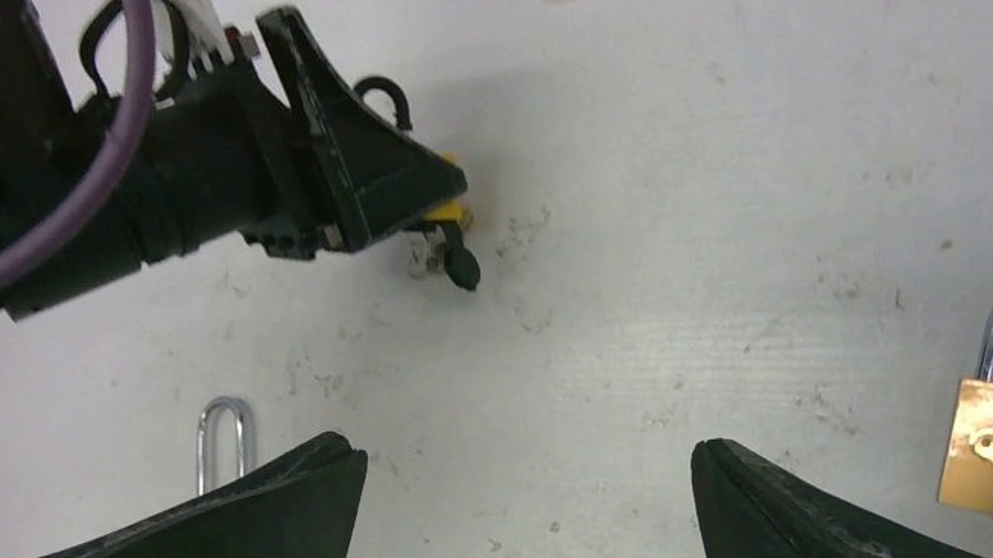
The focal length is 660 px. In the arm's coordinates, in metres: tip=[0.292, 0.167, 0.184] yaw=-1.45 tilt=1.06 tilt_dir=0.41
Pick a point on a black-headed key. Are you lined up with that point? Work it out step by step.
Black-headed key: at (460, 268)
Spot straight below the gripper: (705, 443)
Gap right in the image ≈ -0.124 m
Gap up in the image ≈ 0.094 m
Image right, in the arm's axes = (cos(yaw), sin(yaw)) = (cos(-1.45), sin(-1.45)) = (0.121, -0.993)
Image up, in the arm's axes = (-sin(yaw), cos(yaw)) = (0.993, 0.121)
Move = gap right * image right + gap up * image up = -0.124 * (0.121, -0.993) + 0.094 * (0.993, 0.121) = (0.078, 0.135) m
Goal = tip + move = (0.292, 0.167) + (0.078, 0.135) = (0.370, 0.302) m
Length of the move = sqrt(0.078^2 + 0.135^2) = 0.156 m
Lined up (within 0.02 m)? 0.156 >= 0.02, so no
